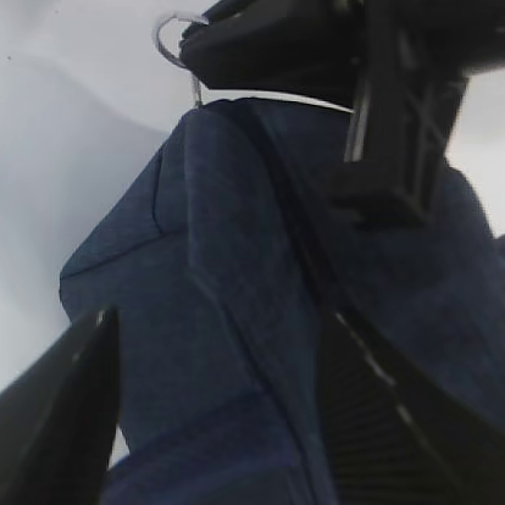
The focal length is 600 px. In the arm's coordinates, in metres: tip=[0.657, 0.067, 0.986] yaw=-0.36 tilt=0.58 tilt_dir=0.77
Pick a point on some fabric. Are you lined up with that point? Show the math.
Fabric: pixel (483, 355)
Spot straight below the gripper: (135, 326)
Error right in the picture ~ 0.070 m
Error up in the picture ~ 0.001 m
Picture right, in the arm's axes = (cos(yaw), sin(yaw)) = (cos(-0.36), sin(-0.36)) = (0.936, -0.352)
Picture up, in the arm's axes = (-sin(yaw), cos(yaw)) = (0.352, 0.936)
Move = error right * picture right + error up * picture up = 0.070 * (0.936, -0.352) + 0.001 * (0.352, 0.936) = (0.066, -0.024) m
New position = tip + move = (0.657, 0.067) + (0.066, -0.024) = (0.723, 0.043) m
Length of the move = sqrt(0.066**2 + (-0.024)**2) = 0.070 m
Lined up (within 0.02 m)? 0.070 >= 0.02, so no
